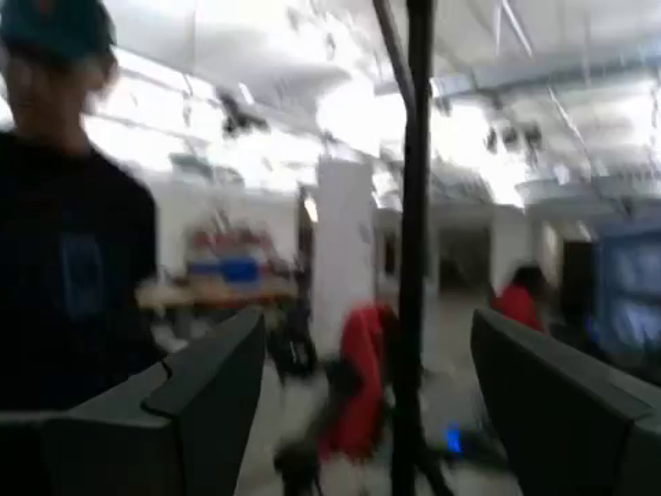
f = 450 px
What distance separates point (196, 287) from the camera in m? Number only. 3.85
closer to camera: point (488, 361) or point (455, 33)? point (488, 361)
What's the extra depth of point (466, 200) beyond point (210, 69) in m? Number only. 0.97
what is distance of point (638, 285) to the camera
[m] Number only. 1.18
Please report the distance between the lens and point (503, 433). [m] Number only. 0.09
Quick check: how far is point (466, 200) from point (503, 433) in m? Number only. 5.26
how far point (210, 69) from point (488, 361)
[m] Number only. 4.51
